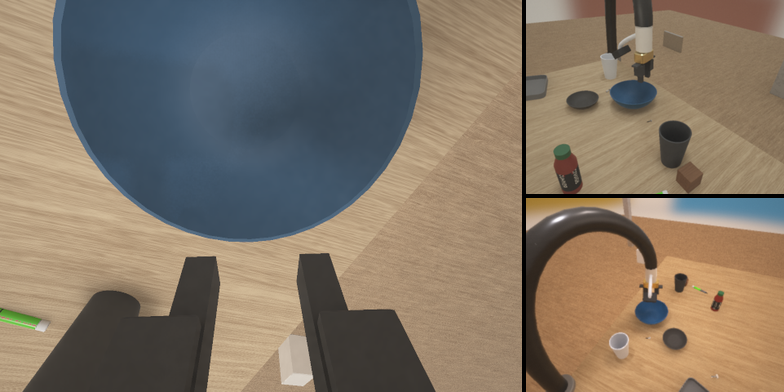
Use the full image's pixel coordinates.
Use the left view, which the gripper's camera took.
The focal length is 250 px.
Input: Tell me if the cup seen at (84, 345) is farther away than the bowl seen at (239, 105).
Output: Yes
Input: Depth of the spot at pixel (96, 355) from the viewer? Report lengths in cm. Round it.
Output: Maybe 23 centimeters.
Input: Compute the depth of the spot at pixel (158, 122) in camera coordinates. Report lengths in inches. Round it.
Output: Its depth is about 6 inches.
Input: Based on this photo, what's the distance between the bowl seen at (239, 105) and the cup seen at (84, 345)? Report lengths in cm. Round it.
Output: Best guess: 26 centimeters.
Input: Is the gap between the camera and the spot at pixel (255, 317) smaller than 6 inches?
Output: No
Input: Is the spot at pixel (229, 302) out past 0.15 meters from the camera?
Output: Yes
